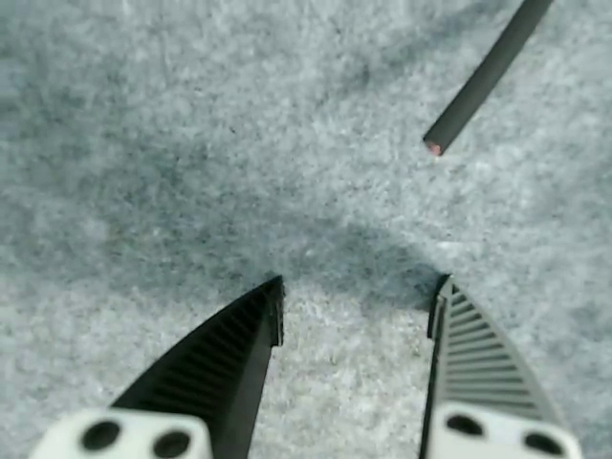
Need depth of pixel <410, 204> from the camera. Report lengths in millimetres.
The depth is 106 mm.

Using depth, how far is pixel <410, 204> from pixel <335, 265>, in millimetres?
I'd say 25 mm.

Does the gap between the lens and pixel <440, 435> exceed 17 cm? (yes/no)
no

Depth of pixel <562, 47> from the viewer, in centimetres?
It's about 9.1 cm away.

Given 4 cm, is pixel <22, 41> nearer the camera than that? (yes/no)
no

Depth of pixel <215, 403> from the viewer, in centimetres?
That's 8.4 cm.

